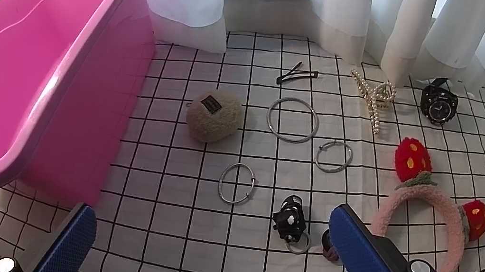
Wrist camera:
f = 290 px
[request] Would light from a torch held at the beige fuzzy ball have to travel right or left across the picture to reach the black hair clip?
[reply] right
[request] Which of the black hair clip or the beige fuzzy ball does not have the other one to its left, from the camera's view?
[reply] the beige fuzzy ball
